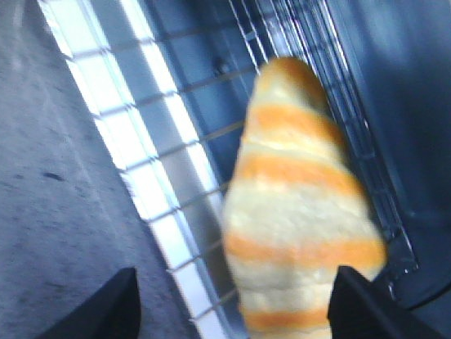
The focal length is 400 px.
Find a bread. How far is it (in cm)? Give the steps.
Location: (296, 221)
Edge pixels: (225, 248), (366, 200)
Size in the image = sqrt((366 - 225)^2 + (248 - 200)^2) = 149 px
Actual size ≈ 6.5 cm
Depth = focal length * actual size / size in the image = 400 * 6.5 / 149 = 17.4 cm
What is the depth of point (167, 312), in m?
0.25
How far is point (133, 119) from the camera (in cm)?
21.0
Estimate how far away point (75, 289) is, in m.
0.22
